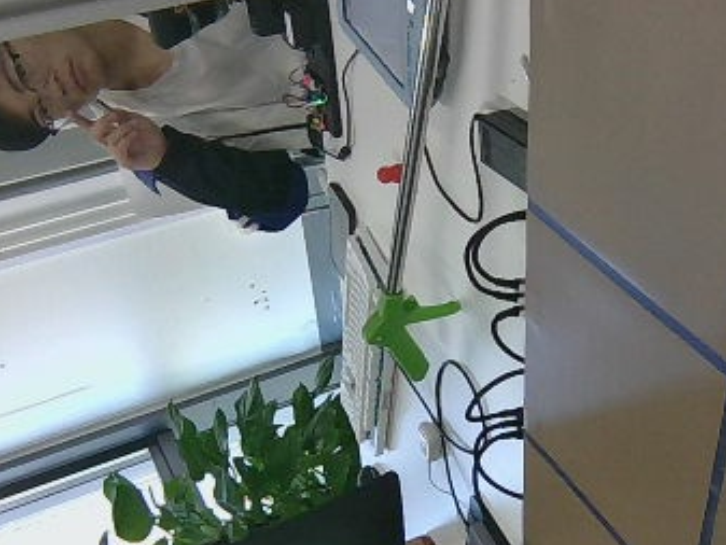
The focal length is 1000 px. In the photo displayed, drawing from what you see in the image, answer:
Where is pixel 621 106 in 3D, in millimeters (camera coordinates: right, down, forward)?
(159, -102, 615)

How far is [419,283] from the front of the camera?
49.28 inches

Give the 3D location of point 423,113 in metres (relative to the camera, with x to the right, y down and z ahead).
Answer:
(0.056, -0.146, 0.938)

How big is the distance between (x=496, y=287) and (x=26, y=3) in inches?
22.55

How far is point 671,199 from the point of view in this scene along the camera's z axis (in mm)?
593

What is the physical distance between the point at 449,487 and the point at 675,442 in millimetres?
726

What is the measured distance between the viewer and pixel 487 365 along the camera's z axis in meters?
1.12

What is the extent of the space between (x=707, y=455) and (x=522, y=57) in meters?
0.39

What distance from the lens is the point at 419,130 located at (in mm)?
949

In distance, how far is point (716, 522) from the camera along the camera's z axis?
0.65 meters

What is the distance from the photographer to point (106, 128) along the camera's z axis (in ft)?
4.88

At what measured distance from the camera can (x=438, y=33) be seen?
2.918ft

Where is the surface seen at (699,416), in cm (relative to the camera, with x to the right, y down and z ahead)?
(21.7, 9.3, 63.0)

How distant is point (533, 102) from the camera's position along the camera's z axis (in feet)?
2.35

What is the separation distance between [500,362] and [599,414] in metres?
0.32

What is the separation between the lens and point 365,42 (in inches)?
43.53

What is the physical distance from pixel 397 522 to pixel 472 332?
235 mm
